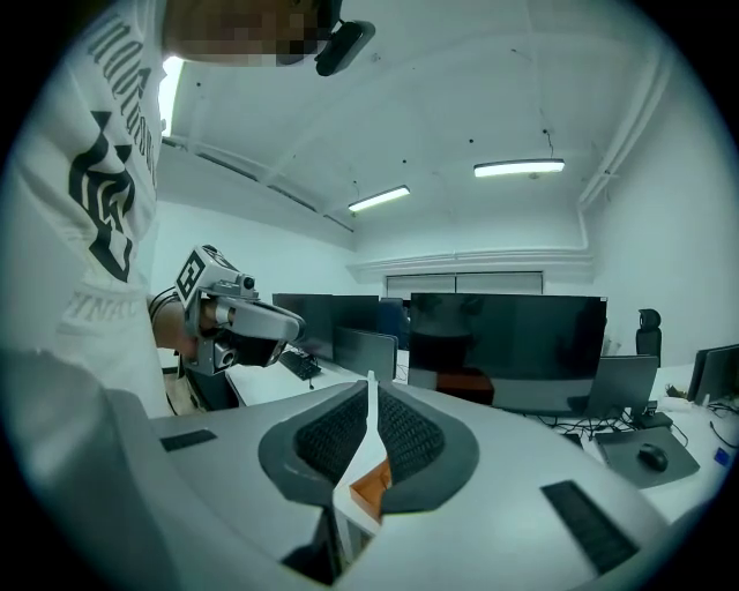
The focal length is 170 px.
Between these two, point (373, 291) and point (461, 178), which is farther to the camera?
point (373, 291)

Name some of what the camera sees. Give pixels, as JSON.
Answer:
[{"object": "container", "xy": [373, 488]}]

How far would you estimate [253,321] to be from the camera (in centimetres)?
17.1

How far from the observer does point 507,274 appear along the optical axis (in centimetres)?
303.5

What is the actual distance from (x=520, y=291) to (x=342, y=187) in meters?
4.209

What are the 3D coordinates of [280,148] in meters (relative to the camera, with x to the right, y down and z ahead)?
(-1.495, -2.398, 2.129)

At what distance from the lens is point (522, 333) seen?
16.02 inches

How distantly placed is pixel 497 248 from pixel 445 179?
1524 millimetres

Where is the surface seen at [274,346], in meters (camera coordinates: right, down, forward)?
(-0.134, 0.069, 0.216)

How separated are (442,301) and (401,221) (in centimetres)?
386.6

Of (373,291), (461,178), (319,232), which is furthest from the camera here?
(373,291)

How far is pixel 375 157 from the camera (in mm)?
2426

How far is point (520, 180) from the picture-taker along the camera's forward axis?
2.249 m

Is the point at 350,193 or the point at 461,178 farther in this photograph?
the point at 350,193

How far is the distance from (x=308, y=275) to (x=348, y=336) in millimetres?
2980

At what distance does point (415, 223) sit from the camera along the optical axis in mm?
3714

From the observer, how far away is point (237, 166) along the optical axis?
7.636 feet

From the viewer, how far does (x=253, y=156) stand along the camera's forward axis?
2.191 meters
